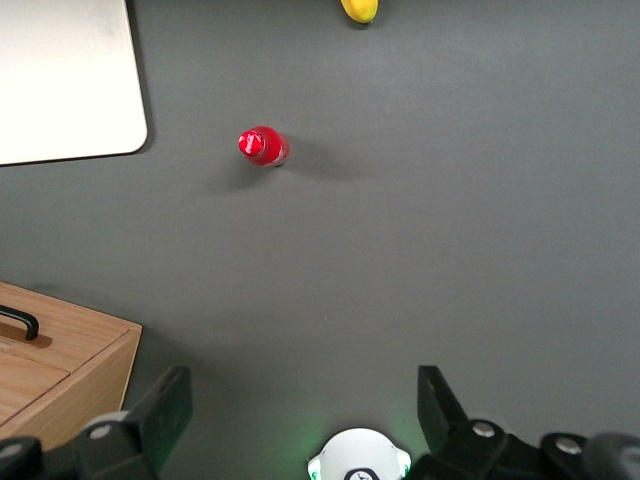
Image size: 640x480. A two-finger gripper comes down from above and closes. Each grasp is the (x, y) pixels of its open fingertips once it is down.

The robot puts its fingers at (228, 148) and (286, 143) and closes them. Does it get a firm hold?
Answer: Yes

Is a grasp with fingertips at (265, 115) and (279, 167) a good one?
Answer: No

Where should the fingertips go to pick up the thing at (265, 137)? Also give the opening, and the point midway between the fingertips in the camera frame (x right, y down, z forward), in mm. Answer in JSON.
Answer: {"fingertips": [[256, 126], [259, 167]], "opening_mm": 50, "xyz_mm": [-81, -115, 473]}

